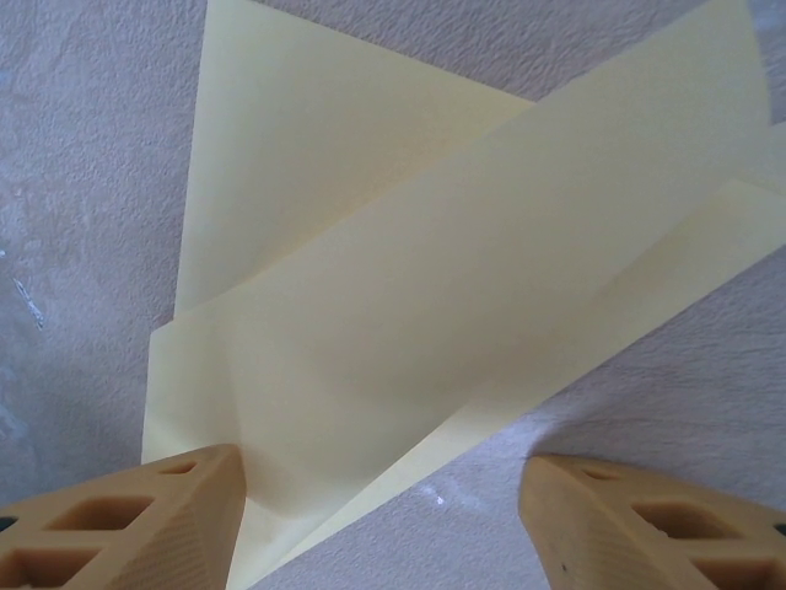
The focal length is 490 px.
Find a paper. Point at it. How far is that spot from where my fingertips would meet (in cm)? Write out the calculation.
Where the fingertips would meet: at (393, 466), depth ≈ 9.4 cm
Paper: at (332, 361), depth ≈ 8.7 cm
Forward = object depth - fingertip depth = 8.7 - 9.4 = -0.7 cm
Right of the fingertips ≈ -1.1 cm
Down from the fingertips ≈ -2.1 cm
Distance = sqrt(forward^2 + right^2 + down^2) = sqrt((-0.7)^2 + (-1.1)^2 + (-2.1)^2) = 2.5 cm
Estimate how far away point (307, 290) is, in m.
0.083
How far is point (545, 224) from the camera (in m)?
0.068
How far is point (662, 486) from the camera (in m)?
0.073
